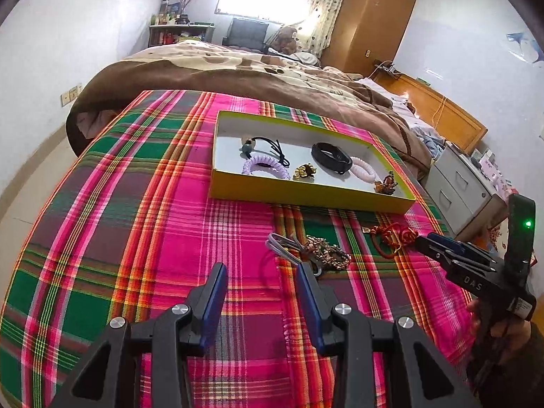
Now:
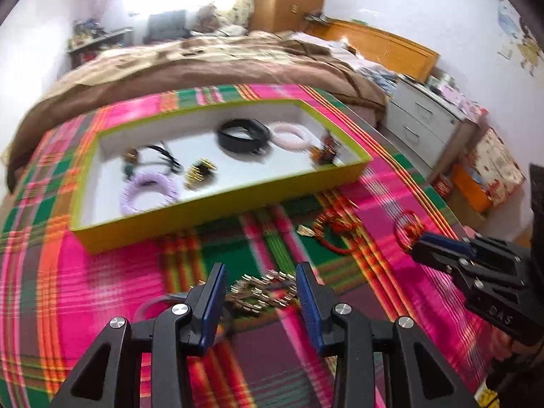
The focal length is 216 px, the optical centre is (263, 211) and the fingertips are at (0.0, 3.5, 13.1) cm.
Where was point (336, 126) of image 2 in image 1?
[394, 170]
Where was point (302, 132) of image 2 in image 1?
[369, 169]
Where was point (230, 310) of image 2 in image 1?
[321, 264]
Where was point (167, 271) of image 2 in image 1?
[278, 227]
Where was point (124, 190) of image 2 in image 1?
[246, 162]
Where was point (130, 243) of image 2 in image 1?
[248, 200]
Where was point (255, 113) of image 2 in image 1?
[338, 144]
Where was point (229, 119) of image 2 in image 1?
[321, 141]
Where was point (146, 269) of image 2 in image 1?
[260, 221]
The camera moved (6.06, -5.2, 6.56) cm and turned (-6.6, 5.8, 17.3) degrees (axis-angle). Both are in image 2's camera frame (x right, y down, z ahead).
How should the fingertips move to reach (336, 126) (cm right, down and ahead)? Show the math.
Same point in image 1: (394, 170)
Lens distortion: too large to triangulate
Depth by eye ≈ 23.8 cm
Right of the camera ≈ 8.9 cm
Down from the camera ≈ -10.4 cm
From the fingertips = (right, down, depth) - fingertips = (8.9, -10.4, 23.8) - (0.0, 3.5, 13.1) = (8.9, -13.9, 10.7) cm
Between the fingers? no
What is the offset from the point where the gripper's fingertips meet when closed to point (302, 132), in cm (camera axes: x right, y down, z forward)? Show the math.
Same point in image 1: (369, 169)
Lens distortion: too large to triangulate
Depth by eye ≈ 26.1 cm
Right of the camera ≈ 5.1 cm
Down from the camera ≈ -10.2 cm
From the fingertips = (right, down, depth) - fingertips = (5.1, -10.2, 26.1) - (0.0, 3.5, 13.1) = (5.1, -13.7, 13.0) cm
Between the fingers? no
